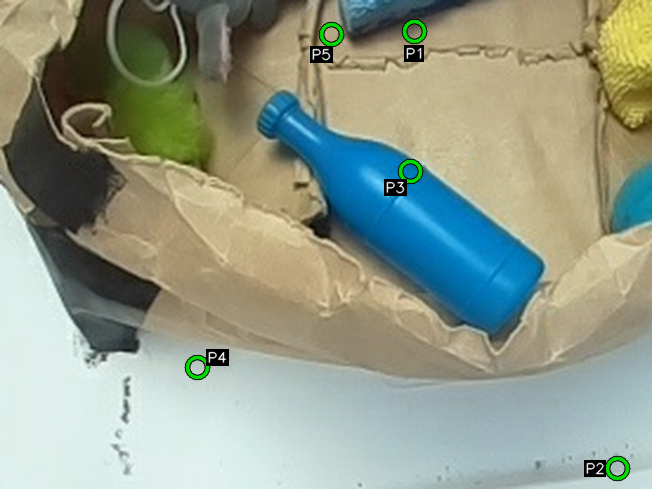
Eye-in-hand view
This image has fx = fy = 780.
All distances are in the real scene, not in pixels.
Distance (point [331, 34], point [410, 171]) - 3.0 in
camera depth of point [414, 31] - 12.1 in
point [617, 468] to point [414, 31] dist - 7.1 in
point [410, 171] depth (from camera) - 10.5 in
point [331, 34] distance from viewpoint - 12.2 in
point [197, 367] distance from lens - 11.5 in
